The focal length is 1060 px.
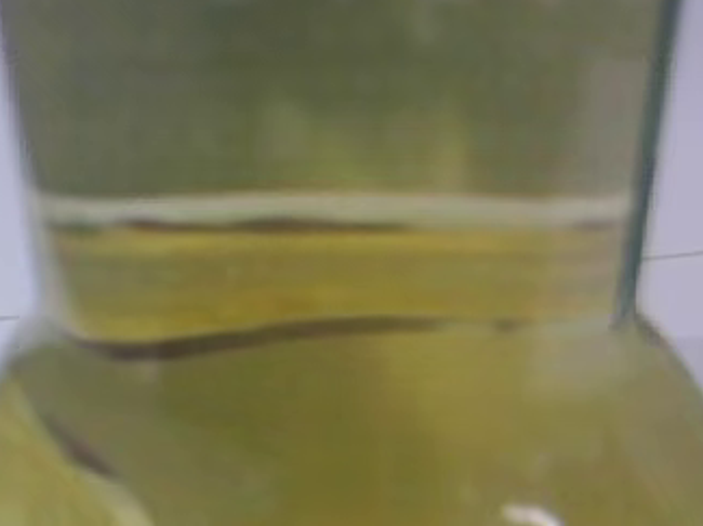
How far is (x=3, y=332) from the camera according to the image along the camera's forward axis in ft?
1.609

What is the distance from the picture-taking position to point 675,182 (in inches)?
25.84

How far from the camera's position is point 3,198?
0.612 metres

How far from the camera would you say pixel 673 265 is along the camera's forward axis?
1.860 feet

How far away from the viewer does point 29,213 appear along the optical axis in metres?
0.570

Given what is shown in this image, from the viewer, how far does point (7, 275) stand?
53.6 centimetres

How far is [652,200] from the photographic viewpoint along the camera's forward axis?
0.628 meters
